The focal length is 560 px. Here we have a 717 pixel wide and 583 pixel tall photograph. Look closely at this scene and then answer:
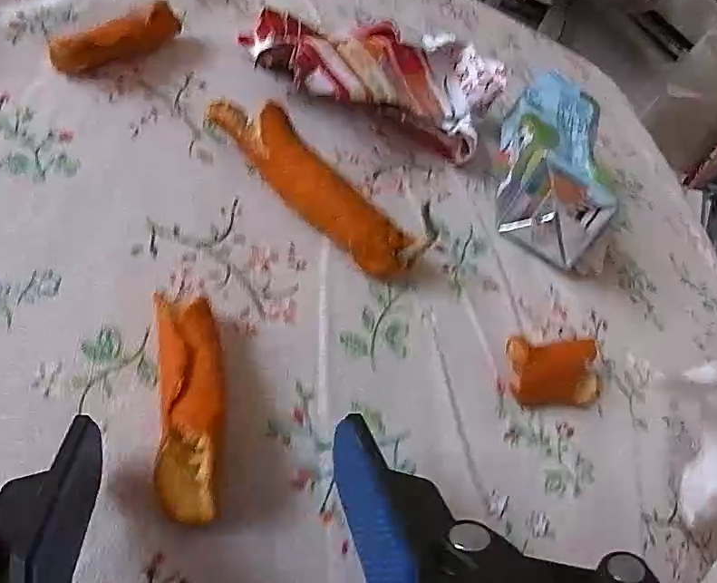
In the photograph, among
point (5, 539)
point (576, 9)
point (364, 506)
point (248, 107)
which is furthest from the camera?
point (576, 9)

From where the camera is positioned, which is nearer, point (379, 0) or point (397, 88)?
point (397, 88)

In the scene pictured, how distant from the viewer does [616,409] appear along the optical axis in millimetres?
213

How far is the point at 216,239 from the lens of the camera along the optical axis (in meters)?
0.174

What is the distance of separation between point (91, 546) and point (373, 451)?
6.5cm

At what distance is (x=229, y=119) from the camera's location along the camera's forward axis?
0.643ft

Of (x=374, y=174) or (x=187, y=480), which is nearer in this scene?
(x=187, y=480)

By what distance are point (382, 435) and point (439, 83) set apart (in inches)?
8.00

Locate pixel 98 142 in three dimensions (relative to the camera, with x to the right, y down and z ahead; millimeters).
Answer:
(-90, -54, 178)

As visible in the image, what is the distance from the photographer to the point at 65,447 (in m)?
0.093

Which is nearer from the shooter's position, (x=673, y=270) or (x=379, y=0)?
(x=673, y=270)

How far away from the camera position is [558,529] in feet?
0.542

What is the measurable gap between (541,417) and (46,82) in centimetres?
22.7

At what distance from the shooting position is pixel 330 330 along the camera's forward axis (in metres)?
0.173

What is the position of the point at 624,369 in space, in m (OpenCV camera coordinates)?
(0.123, 0.034, 0.232)

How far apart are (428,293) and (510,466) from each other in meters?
0.068

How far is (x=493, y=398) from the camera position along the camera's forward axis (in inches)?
7.35

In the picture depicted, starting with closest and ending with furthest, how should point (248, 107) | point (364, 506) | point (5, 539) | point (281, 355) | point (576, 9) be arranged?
point (5, 539)
point (364, 506)
point (281, 355)
point (248, 107)
point (576, 9)

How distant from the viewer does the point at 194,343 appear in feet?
0.444

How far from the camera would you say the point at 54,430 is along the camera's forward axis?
116 millimetres

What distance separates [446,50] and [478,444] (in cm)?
20.7

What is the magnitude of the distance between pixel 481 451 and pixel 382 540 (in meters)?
0.091

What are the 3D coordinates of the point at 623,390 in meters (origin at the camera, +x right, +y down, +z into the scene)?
(0.118, 0.041, 0.223)
